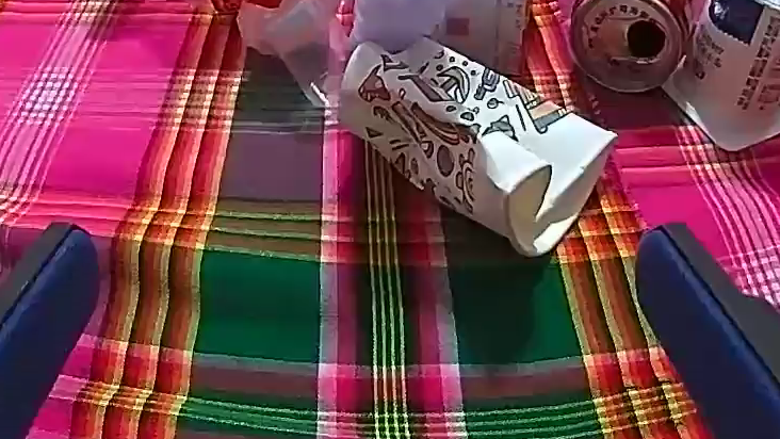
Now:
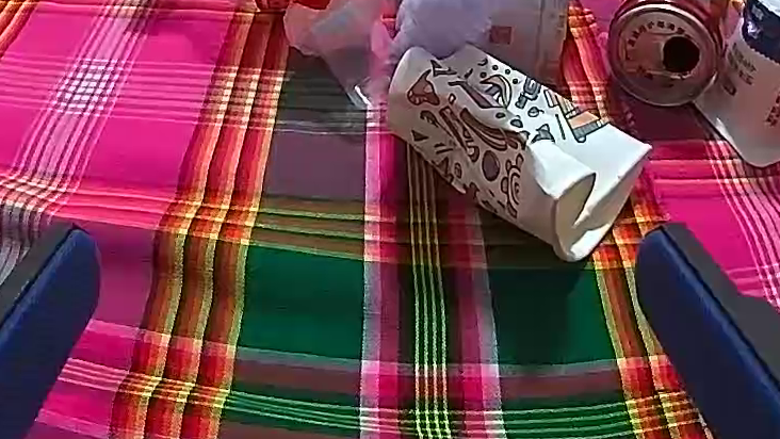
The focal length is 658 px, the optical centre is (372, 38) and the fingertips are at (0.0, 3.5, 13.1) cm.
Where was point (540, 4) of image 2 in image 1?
out of view
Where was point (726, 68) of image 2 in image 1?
[694, 51]
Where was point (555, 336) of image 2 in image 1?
[519, 334]
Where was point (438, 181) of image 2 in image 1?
[396, 178]
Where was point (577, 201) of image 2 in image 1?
[534, 194]
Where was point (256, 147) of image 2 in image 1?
[213, 150]
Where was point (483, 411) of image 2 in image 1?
[443, 413]
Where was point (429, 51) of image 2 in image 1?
[382, 46]
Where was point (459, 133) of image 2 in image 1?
[413, 128]
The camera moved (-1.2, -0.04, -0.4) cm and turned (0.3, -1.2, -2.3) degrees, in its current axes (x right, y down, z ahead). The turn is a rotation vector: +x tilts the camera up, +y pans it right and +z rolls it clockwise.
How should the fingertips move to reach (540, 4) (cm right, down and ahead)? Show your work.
Match in image 1: out of view, so can't triangulate
Depth by eye ~ 24.9 cm
Right of the camera = (x - centre x) * depth / focal length = (540 - 372) * 24.9 / 658 = 6.4 cm
Down from the camera = (y - centre y) * depth / focal length = (4 - 38) * 24.9 / 658 = -1.3 cm
From the fingertips = (right, down, depth) - fingertips = (6.4, -1.3, 24.9) - (0.0, 3.5, 13.1) = (6.4, -4.8, 11.8) cm
Between the fingers? no
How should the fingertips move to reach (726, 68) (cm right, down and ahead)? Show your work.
Match in image 1: (694, 51)
Lens distortion: too large to triangulate
Depth by eye ~ 24.6 cm
Right of the camera ~ 14.8 cm
Down from the camera ~ 1.3 cm
From the fingertips = (right, down, depth) - fingertips = (14.8, 1.3, 24.6) - (0.0, 3.5, 13.1) = (14.8, -2.2, 11.5) cm
Between the fingers? no
